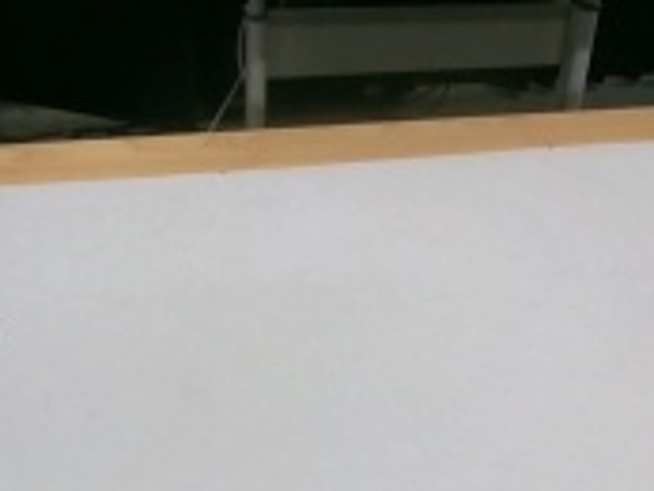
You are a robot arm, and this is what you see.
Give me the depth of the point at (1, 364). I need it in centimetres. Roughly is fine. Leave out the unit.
31
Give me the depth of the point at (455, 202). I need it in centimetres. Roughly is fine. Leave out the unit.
44
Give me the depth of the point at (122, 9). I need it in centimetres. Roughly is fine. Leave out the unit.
201
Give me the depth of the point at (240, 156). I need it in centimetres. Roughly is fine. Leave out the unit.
53
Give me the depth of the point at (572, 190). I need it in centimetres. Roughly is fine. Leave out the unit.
46
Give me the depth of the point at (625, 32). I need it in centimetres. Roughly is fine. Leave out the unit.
245
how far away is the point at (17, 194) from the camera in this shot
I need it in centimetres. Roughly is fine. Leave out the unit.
43
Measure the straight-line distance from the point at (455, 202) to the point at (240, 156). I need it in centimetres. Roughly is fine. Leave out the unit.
16
